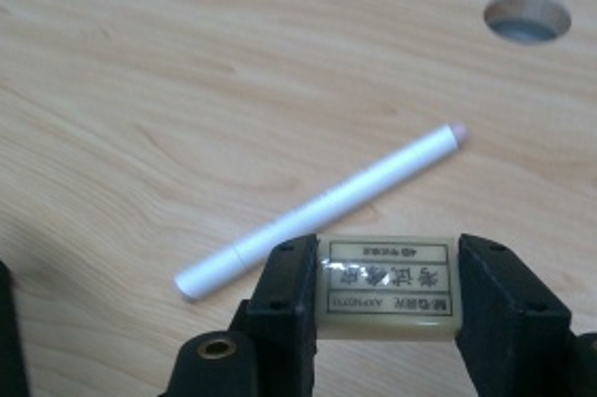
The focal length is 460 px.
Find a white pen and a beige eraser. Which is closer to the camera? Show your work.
White pen: pixel (215, 270), depth: about 18.4 cm
Beige eraser: pixel (387, 298), depth: about 9.3 cm
Compare the depths: 9.3 < 18.4
Answer: beige eraser
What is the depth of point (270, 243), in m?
0.190
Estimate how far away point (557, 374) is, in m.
0.074
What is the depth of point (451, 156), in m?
0.220
